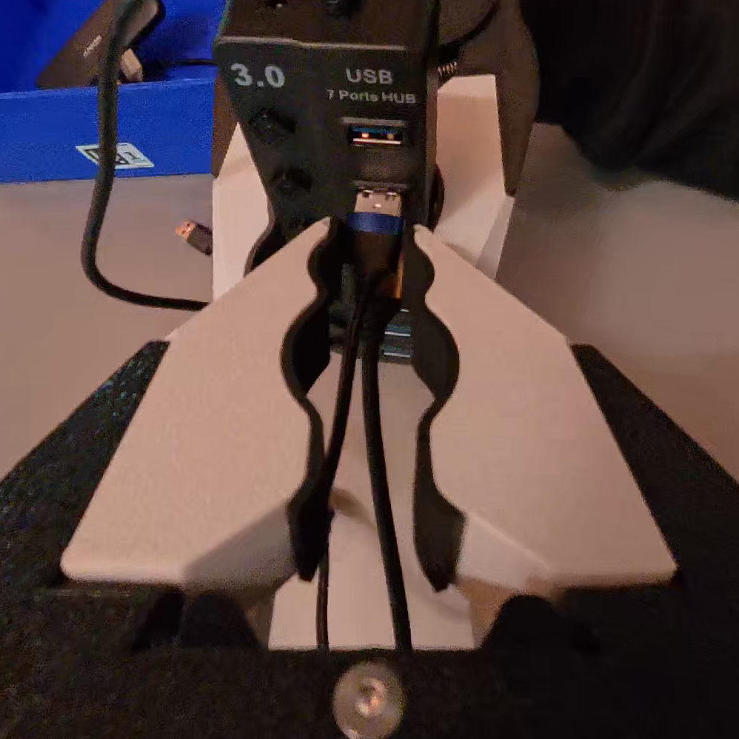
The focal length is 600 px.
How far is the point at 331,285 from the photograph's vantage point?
122 millimetres

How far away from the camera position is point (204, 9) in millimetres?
435

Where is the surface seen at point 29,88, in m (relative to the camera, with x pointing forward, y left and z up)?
(0.448, 0.271, 0.228)

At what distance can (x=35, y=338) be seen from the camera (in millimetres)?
390

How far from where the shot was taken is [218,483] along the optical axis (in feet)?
0.249

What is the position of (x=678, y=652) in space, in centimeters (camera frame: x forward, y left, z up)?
(6.1, -3.0, -2.6)

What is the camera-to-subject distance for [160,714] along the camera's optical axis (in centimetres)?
5.4

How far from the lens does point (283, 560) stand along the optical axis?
7.5 centimetres

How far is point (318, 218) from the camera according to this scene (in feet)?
0.540

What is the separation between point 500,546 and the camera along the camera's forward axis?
7.0 cm

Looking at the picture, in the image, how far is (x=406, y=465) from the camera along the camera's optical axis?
12.84 inches
